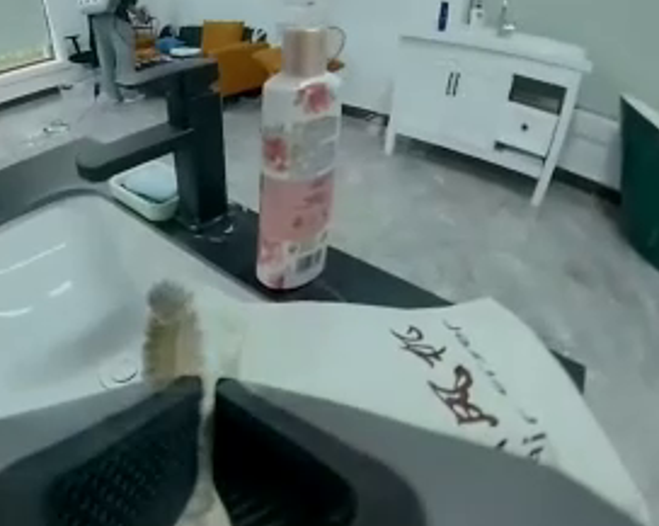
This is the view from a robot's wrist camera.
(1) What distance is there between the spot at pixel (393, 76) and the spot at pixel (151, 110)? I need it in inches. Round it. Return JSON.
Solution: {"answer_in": 82}
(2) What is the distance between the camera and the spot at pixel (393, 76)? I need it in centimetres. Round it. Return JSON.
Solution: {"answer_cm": 250}
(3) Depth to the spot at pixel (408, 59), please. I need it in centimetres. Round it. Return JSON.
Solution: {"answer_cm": 195}
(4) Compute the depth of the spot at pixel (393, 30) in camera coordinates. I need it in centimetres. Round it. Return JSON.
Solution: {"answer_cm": 232}
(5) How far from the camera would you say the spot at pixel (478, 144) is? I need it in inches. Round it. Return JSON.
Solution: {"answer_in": 81}
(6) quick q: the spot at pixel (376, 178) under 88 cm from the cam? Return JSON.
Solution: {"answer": false}
